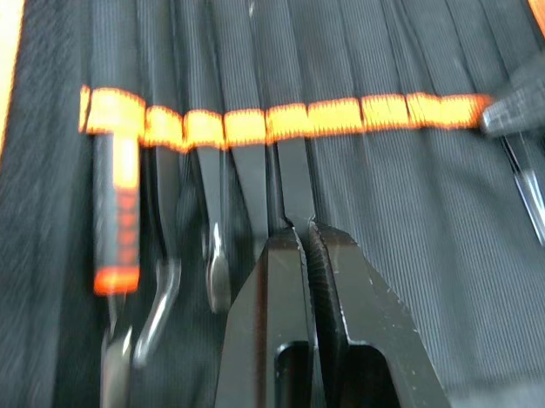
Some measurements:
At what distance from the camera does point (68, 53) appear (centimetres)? ~9.3 centimetres
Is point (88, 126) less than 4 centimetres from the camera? No
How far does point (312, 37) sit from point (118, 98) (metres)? ~0.072 metres
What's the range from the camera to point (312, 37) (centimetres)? ~12.4 centimetres
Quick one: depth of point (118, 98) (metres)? ~0.096 metres
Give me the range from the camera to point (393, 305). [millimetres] ~64 millimetres
